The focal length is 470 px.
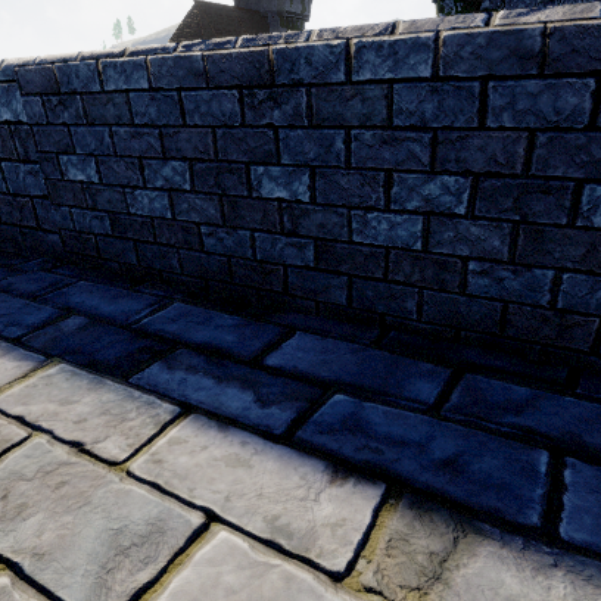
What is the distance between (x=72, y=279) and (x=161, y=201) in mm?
693

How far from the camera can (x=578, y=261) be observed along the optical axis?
136 centimetres

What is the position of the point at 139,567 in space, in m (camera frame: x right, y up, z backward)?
(-0.32, -0.53, -0.94)

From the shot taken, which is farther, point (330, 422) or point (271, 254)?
point (271, 254)

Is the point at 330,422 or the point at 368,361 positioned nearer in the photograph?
the point at 330,422

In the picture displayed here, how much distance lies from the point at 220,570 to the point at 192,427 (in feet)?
1.55

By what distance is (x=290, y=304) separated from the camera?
1.99 m

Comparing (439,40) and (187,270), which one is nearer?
(439,40)

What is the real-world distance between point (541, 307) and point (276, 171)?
1.04m

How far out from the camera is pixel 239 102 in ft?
5.75

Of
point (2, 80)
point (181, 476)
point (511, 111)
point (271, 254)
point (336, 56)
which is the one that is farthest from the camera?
point (2, 80)

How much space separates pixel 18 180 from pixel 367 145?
2066 millimetres

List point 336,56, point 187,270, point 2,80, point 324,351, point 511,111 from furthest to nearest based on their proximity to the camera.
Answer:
point 2,80
point 187,270
point 324,351
point 336,56
point 511,111

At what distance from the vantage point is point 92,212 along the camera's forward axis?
2.43 m

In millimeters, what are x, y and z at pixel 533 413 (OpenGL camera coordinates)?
(656, -315, -1288)

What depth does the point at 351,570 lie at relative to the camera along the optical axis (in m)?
0.93

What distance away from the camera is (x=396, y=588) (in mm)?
889

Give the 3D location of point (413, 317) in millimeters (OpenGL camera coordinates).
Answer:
(417, -62, -1714)

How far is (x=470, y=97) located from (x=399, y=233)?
18.3 inches

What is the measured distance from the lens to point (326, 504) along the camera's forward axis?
106 cm

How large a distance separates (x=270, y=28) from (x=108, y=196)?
6685cm

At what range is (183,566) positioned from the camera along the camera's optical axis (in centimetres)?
95

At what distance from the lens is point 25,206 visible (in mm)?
2708
